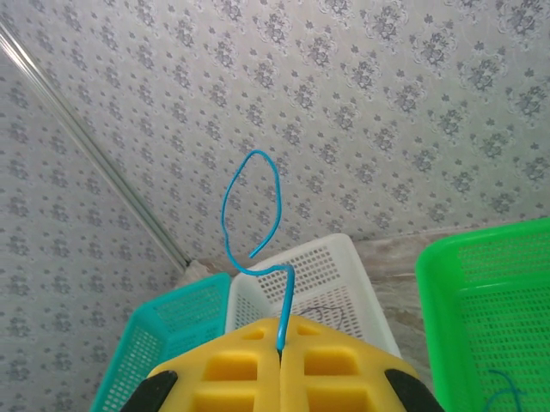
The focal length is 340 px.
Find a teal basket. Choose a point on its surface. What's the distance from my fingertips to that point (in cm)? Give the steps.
Where the fingertips would meet: at (279, 333), depth ≈ 9.3 cm
Teal basket: at (184, 318), depth ≈ 78.4 cm
Ahead = object depth - fingertip depth = 78.4 - 9.3 = 69.1 cm
Right of the fingertips ≈ -21.6 cm
Down from the fingertips ≈ 22.6 cm
Distance = √(ahead² + right² + down²) = √(69.1² + (-21.6)² + 22.6²) = 75.8 cm
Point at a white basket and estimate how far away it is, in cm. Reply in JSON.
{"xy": [335, 295], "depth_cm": 68.2}
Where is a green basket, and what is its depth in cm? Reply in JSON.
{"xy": [484, 279], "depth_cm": 54.9}
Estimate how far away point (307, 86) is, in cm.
62.7
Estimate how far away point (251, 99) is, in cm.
68.1
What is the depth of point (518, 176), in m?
0.603
